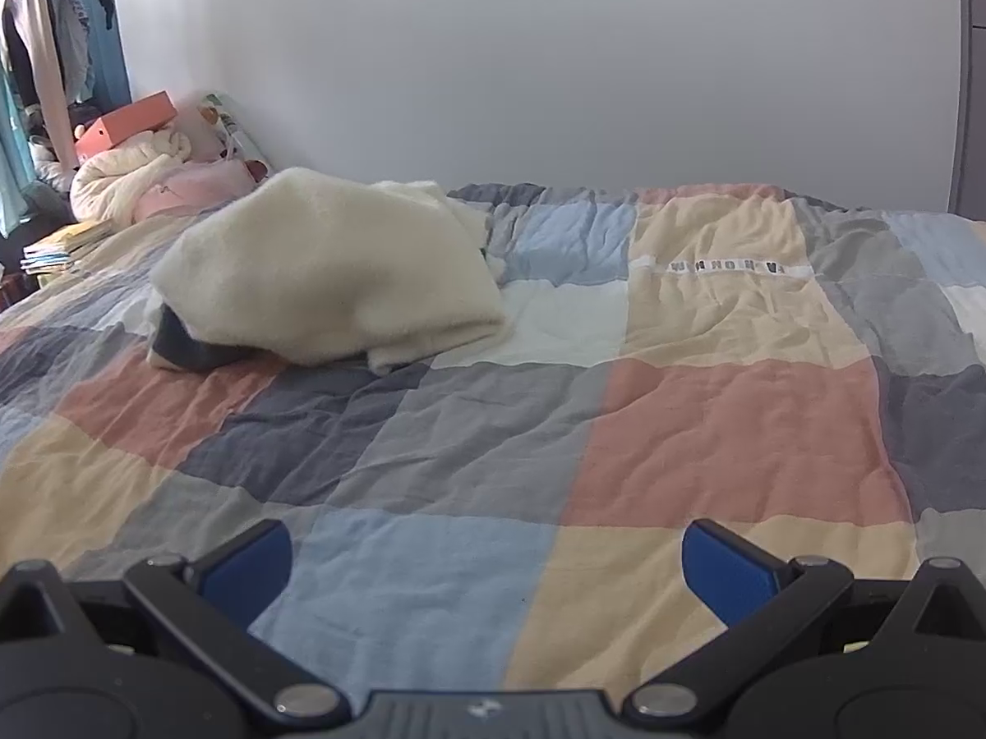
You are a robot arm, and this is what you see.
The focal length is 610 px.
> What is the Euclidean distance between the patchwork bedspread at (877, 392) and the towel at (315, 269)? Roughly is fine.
45 centimetres
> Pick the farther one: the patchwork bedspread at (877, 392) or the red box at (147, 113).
The red box
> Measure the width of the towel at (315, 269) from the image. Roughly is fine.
14 centimetres
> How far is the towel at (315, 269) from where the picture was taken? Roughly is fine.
43 centimetres
